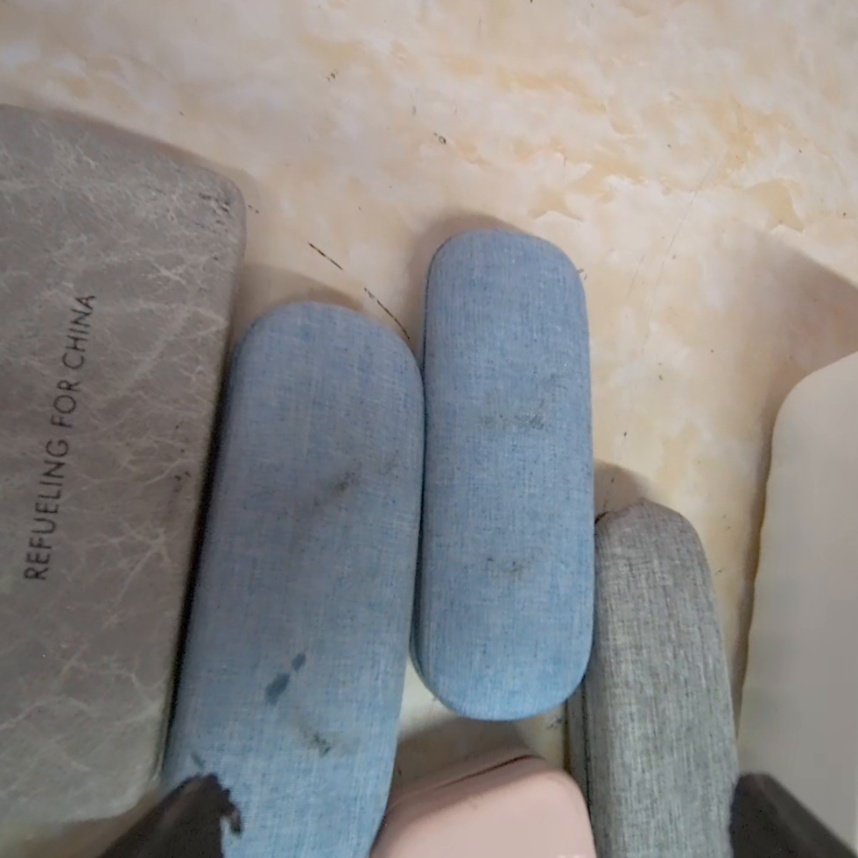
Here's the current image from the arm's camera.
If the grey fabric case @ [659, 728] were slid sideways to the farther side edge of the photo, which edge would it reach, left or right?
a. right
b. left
b
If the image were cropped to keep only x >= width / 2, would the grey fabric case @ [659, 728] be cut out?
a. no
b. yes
a
